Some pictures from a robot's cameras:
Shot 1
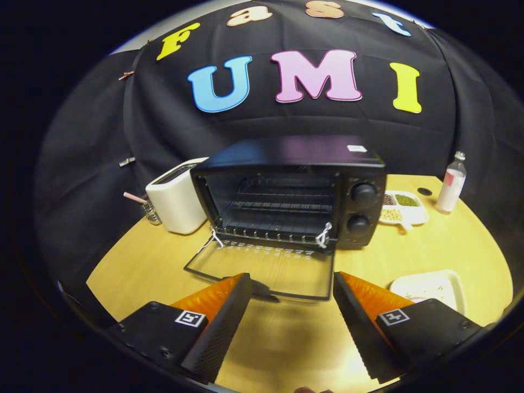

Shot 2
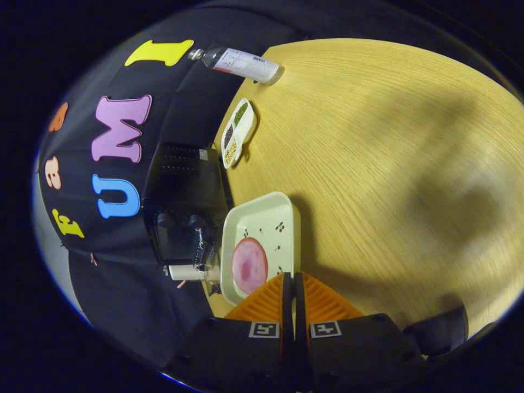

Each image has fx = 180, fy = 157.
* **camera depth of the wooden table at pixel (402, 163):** 11 cm
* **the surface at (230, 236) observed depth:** 27 cm
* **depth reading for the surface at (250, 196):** 32 cm
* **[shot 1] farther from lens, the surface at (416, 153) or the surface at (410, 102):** the surface at (416, 153)
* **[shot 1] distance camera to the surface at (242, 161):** 29 cm
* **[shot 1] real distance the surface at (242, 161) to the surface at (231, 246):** 22 cm
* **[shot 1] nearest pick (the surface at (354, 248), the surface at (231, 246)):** the surface at (354, 248)
